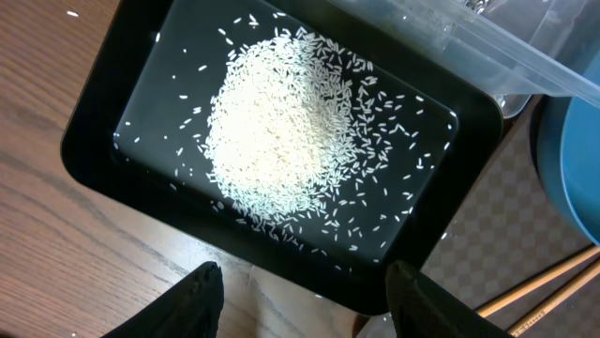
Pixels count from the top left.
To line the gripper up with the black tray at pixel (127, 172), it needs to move 5.6 in to the left.
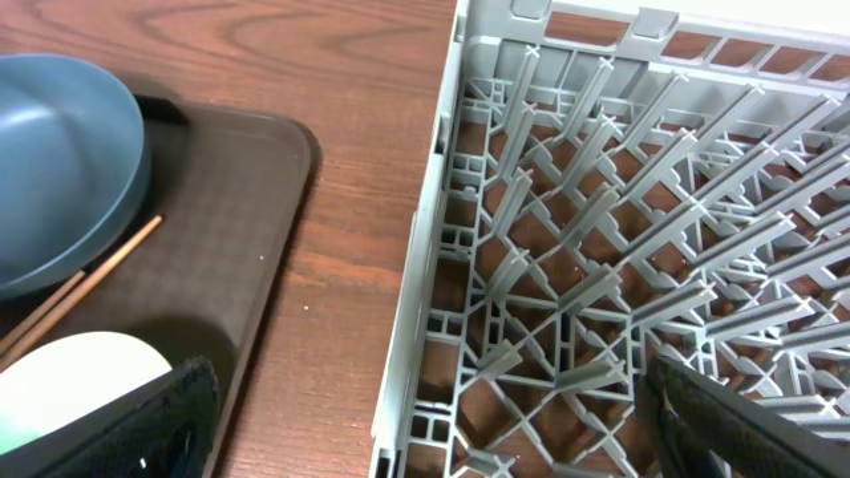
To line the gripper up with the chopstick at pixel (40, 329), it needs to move 10.3 in to the left.
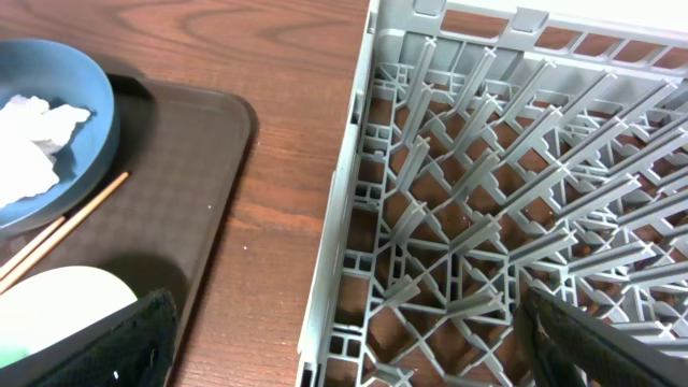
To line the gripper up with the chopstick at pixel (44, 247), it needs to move 10.0 in to the left.
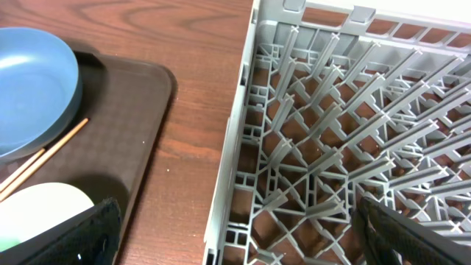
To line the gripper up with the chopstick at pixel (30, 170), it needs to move 10.0 in to the left.
